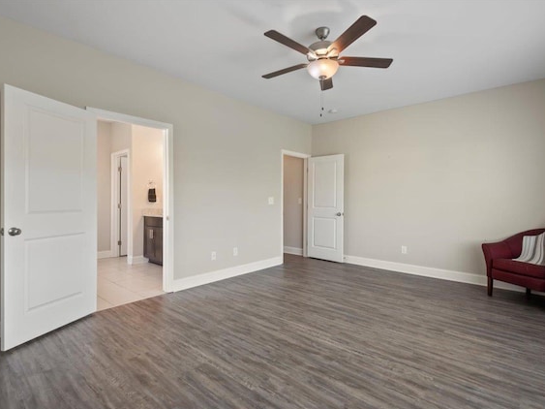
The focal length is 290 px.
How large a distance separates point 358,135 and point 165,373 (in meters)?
4.78

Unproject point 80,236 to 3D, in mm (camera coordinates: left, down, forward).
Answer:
(1882, 319, 2875)

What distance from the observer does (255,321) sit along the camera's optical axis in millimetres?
2849

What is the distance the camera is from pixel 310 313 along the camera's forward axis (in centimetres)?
303

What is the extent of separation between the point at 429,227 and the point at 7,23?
18.2ft

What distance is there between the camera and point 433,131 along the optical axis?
4488 millimetres

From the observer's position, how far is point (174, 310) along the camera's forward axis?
3114 millimetres

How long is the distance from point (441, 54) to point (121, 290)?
4729 mm

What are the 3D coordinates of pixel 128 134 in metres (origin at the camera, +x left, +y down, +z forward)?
(2.75, -1.34, 5.55)

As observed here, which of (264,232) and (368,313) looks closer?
(368,313)

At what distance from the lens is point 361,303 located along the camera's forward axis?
333cm

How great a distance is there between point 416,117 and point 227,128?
10.1 ft

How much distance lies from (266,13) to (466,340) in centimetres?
326

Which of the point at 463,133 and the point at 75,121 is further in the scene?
the point at 463,133

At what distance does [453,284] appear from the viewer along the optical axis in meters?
4.09

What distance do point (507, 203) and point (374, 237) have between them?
1993mm

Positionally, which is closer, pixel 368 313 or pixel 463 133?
pixel 368 313

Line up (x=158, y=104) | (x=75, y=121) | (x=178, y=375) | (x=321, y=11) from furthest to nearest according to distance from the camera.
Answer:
(x=158, y=104) → (x=75, y=121) → (x=321, y=11) → (x=178, y=375)

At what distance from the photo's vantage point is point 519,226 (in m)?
3.78

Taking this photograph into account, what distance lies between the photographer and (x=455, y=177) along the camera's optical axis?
14.0 feet

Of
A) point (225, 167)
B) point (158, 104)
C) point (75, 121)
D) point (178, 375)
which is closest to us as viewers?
point (178, 375)

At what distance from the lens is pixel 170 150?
370cm

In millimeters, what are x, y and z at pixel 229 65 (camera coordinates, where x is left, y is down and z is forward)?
(491, -1612, 3343)
